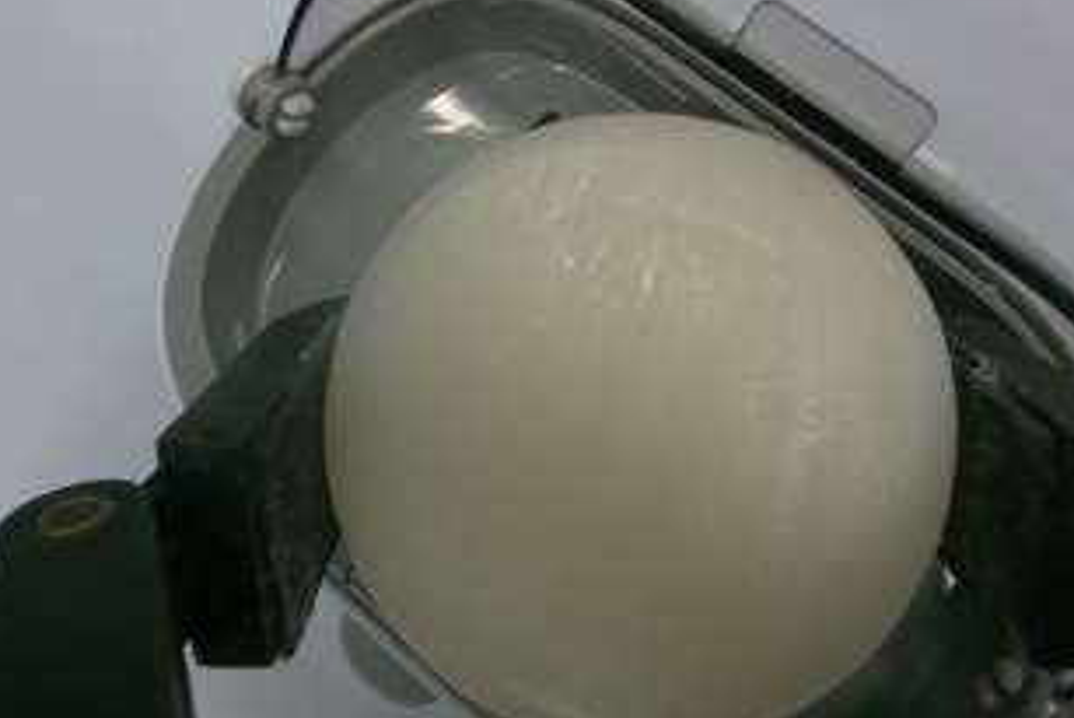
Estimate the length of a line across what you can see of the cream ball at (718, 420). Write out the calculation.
Real size ≈ 6.5 cm
Edge pixels: (327, 420), (953, 420)
Apparent size = 953 - 327 = 626 px
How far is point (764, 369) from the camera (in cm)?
7.1
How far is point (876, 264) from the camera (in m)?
0.077
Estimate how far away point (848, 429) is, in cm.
7.1
